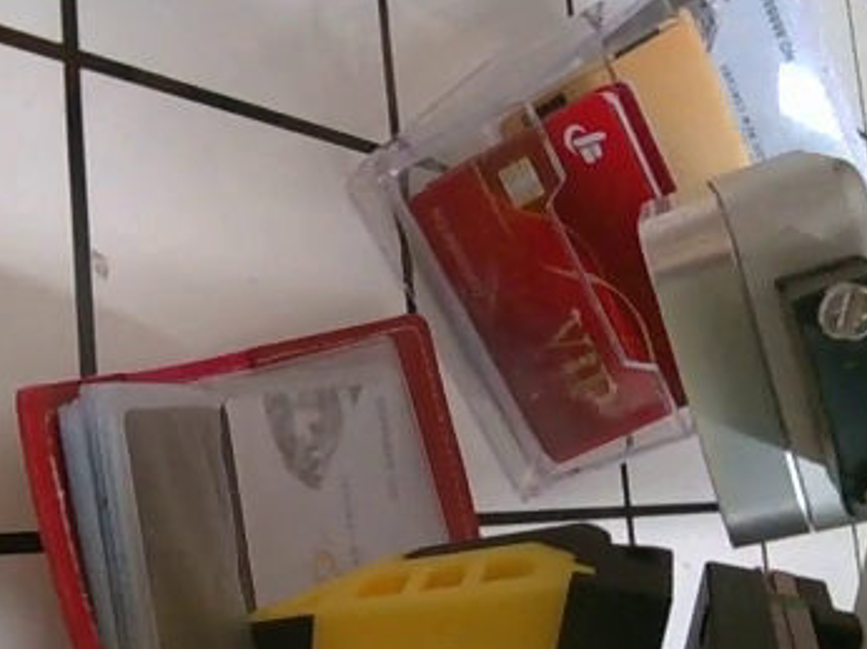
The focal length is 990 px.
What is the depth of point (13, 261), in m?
0.190
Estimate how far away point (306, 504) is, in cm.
22.5
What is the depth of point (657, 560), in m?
0.170
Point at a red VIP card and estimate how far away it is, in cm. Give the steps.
Position in the image: (529, 226)
Opposite edges: (516, 139), (656, 419)
Apparent size = √((656 - 516)² + (419 - 139)²) = 313 px
True size ≈ 8.4 cm
Depth = focal length · true size / apparent size = 990 · 8.4 / 313 = 26.6 cm
